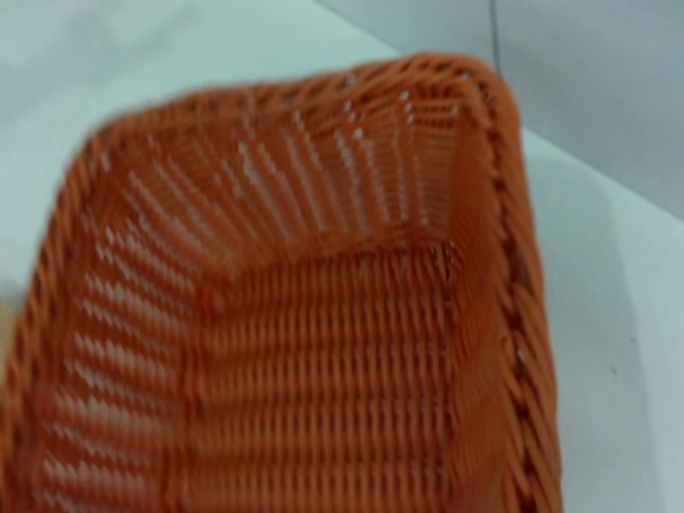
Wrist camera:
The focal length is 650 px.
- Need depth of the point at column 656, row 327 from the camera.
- 0.291 m
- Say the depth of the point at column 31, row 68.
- 0.485 m
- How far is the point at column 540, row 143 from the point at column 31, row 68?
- 0.373 m
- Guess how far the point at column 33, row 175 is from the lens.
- 0.434 m
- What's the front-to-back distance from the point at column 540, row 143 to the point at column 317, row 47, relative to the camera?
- 0.080 m
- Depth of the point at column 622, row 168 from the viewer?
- 0.317 m
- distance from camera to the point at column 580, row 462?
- 0.273 m
